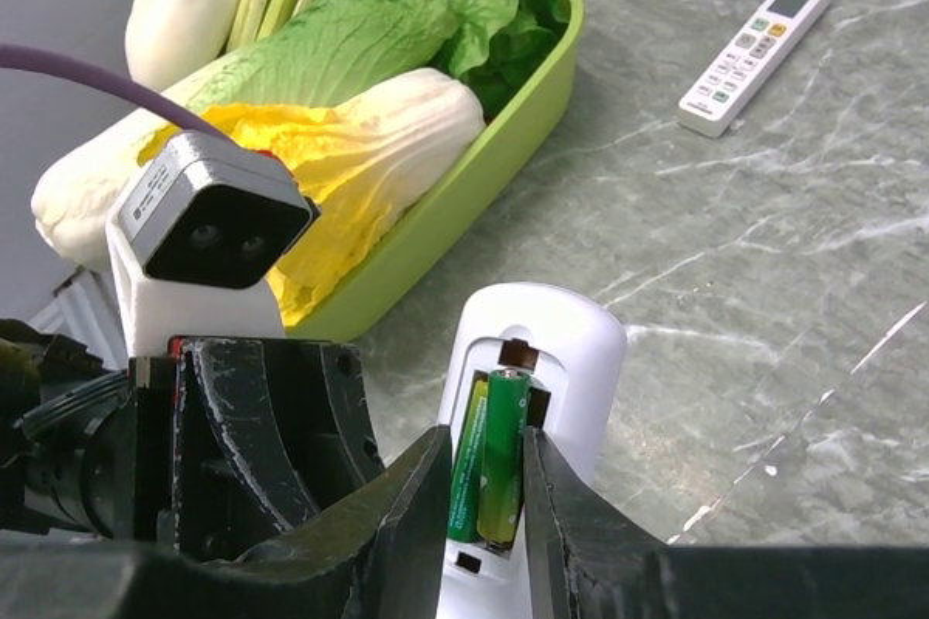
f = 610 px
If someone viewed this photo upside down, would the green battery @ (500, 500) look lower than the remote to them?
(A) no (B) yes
A

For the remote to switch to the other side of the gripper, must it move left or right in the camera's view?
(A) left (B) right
A

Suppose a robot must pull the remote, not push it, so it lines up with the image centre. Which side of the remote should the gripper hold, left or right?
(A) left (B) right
A

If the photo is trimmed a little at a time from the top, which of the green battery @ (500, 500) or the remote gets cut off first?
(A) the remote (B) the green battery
A

